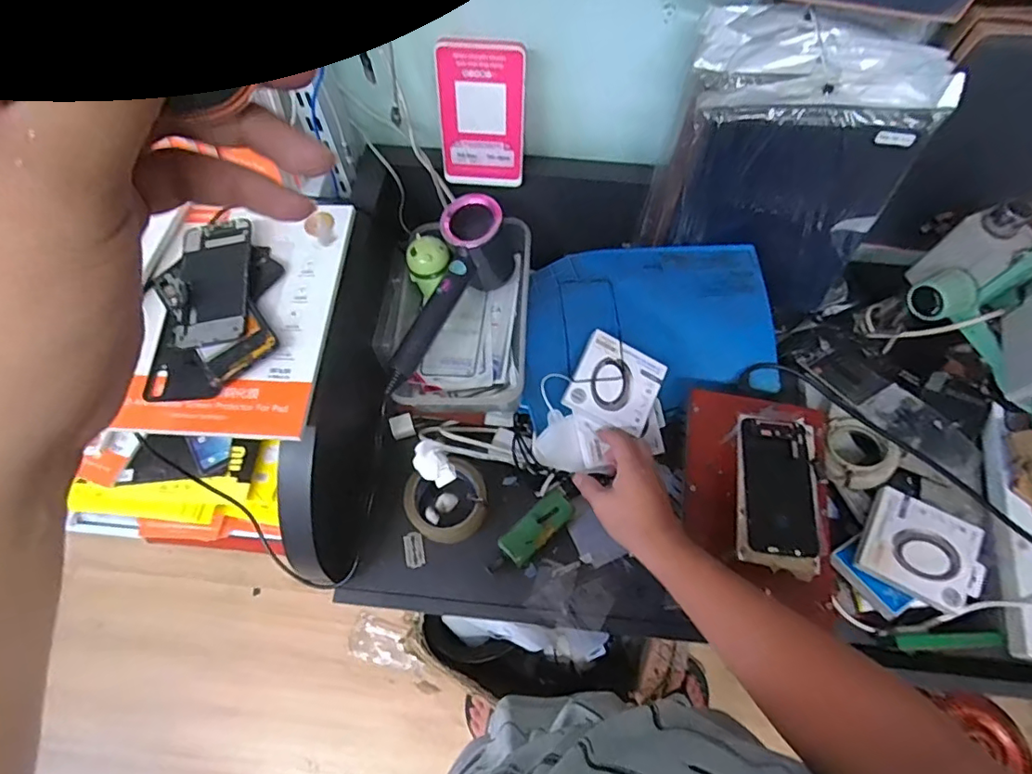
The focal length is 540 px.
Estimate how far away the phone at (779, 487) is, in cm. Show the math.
Edges: (779, 421), (779, 557)
Physical size parallel to the image plane ~ 14.3 cm
Apparent size = 557 - 421 = 136 px
Distance = focal length * physical size / apparent size = 540 * 14.3 / 136 = 56.8 cm
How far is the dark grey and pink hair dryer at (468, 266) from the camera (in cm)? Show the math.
Edges: (461, 195), (391, 393)
Physical size parallel to the image plane ~ 25.3 cm
Apparent size = sqrt((461 - 391)**2 + (393 - 195)**2) = 210 px
Distance = focal length * physical size / apparent size = 540 * 25.3 / 210 = 65.1 cm
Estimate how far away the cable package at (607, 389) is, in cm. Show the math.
Edges: (630, 345), (594, 425)
Physical size parallel to the image plane ~ 11.1 cm
Apparent size = sqrt((630 - 594)**2 + (425 - 345)**2) = 88 px
Distance = focal length * physical size / apparent size = 540 * 11.1 / 88 = 68.1 cm
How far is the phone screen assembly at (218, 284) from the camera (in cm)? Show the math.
Edges: (217, 224), (212, 346)
Physical size parallel to the image plane ~ 12.3 cm
Apparent size = sqrt((217 - 212)**2 + (346 - 224)**2) = 122 px
Distance = focal length * physical size / apparent size = 540 * 12.3 / 122 = 54.4 cm
